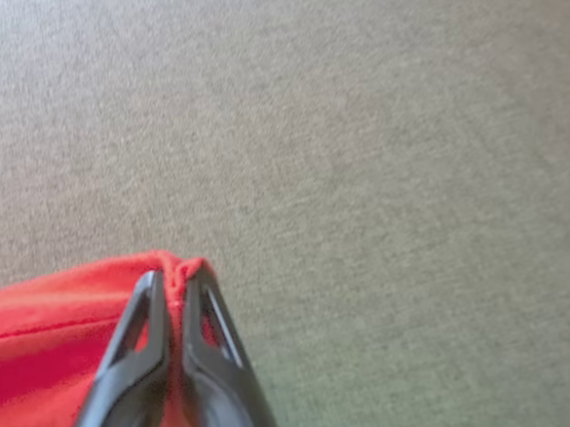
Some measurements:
Relative to the camera, the spot at pixel <206, 24> sits at a depth of 199 millimetres.
In this photo, of the spot at pixel <492, 29> and the spot at pixel <484, 410>, the more distant one is the spot at pixel <492, 29>.
The Euclidean distance from the spot at pixel <200, 90> to the spot at pixel <206, 24> measures 33 millimetres.
